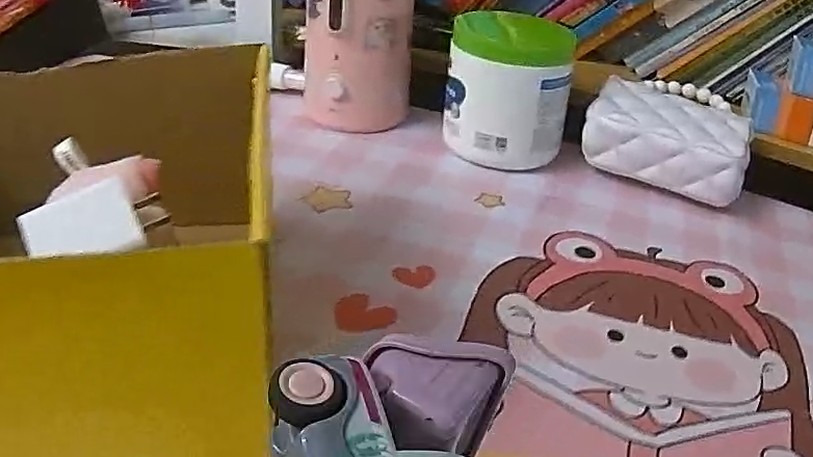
Which direction would be a mistaken instruction for sliding from the pink cylinder at (358, 41) over to the white quilted pouch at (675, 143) in this image, right or left?
(a) right
(b) left
=> (b) left
Compared with the right side of the image, does the left side show more or less of the white quilted pouch?
(a) less
(b) more
=> (a) less
Which way, leftward or rightward in the camera's view, must the green-lidded white jar be slid to knock into the pink cylinder at (358, 41)?
(a) rightward
(b) leftward
=> (b) leftward
